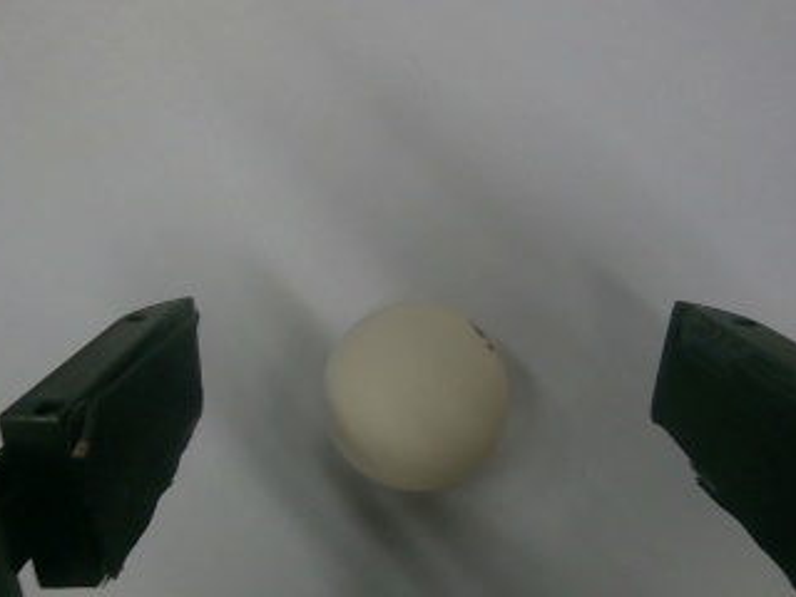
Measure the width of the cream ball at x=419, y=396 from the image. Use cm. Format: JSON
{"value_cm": 3.7}
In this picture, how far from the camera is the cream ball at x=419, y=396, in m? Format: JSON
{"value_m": 0.105}
